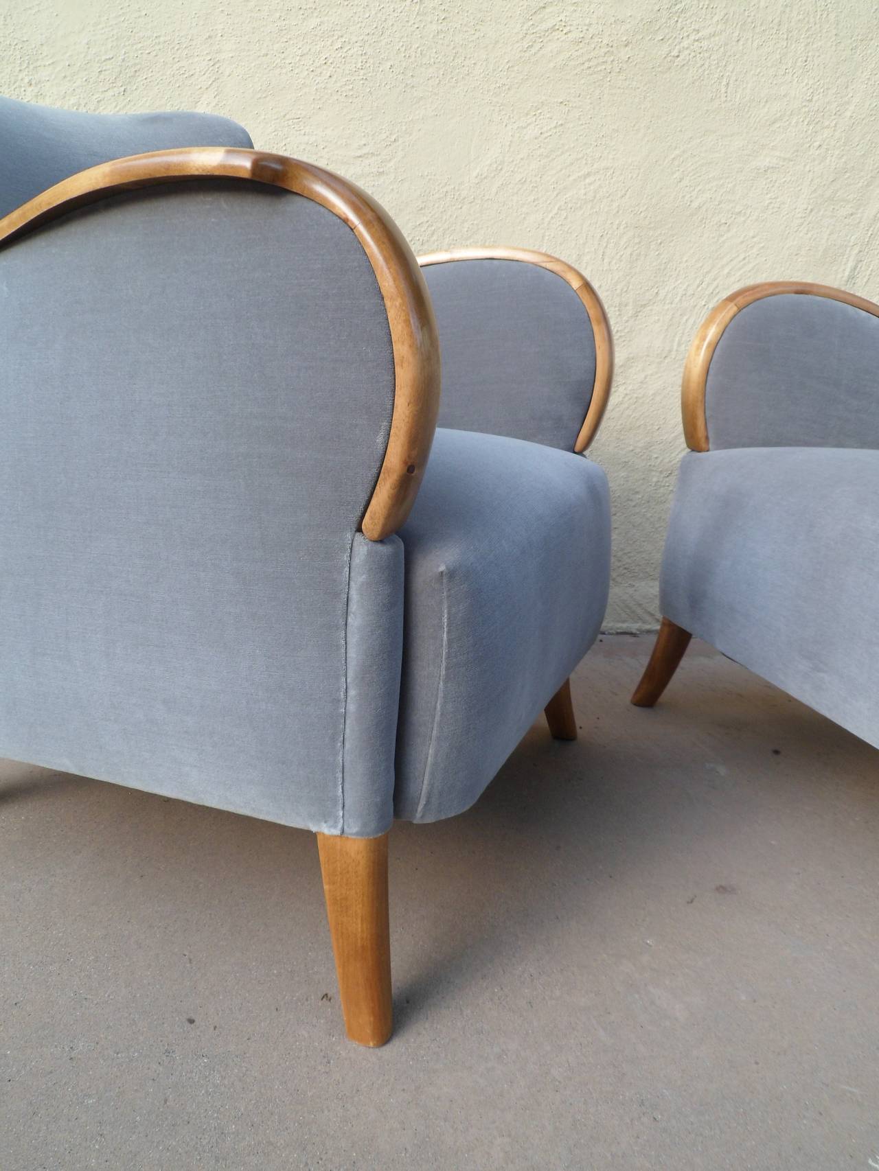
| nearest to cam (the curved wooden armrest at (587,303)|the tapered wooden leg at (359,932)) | The tapered wooden leg |
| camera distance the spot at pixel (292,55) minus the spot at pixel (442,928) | 721 mm |
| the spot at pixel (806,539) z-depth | 989 mm |
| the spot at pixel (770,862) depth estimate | 1023 mm |
